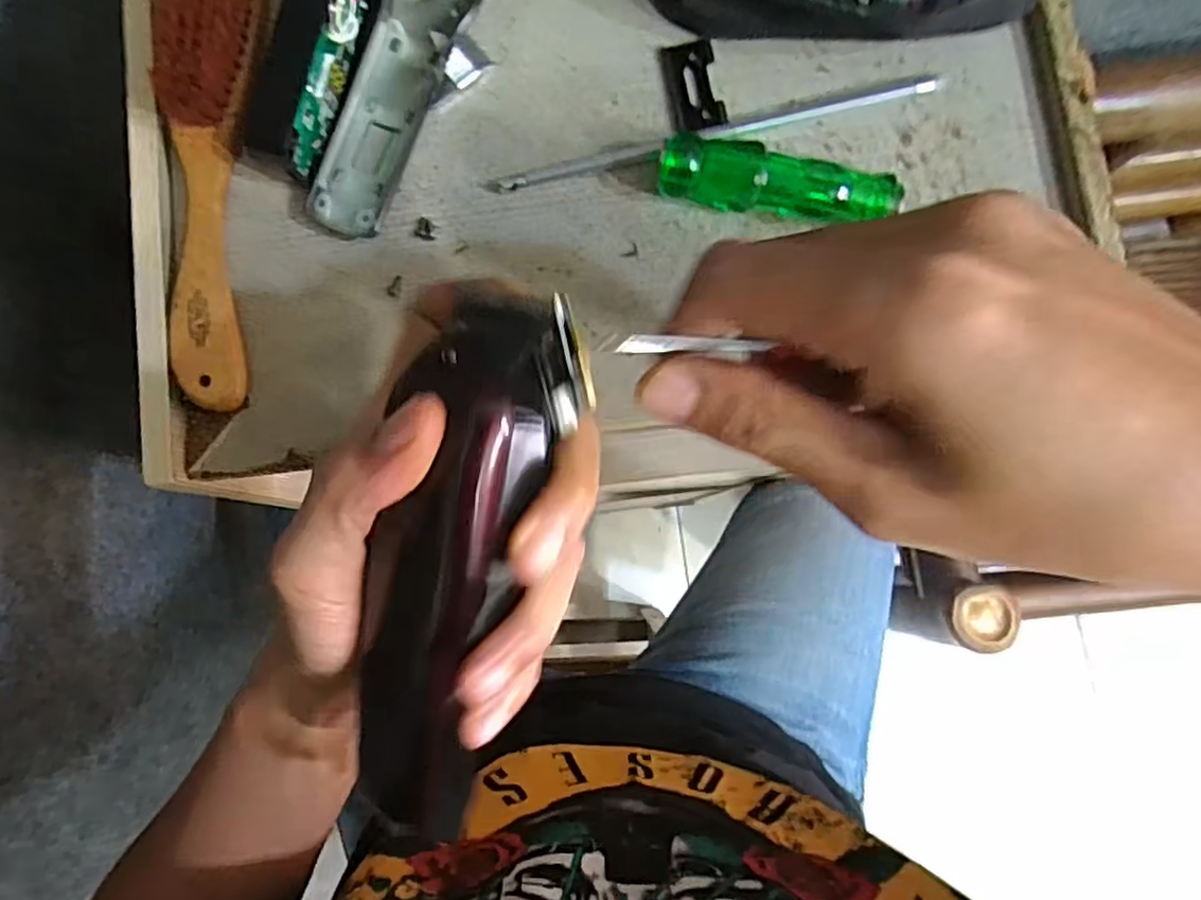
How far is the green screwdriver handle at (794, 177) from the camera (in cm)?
28.1
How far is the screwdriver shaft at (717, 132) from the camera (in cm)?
29.6
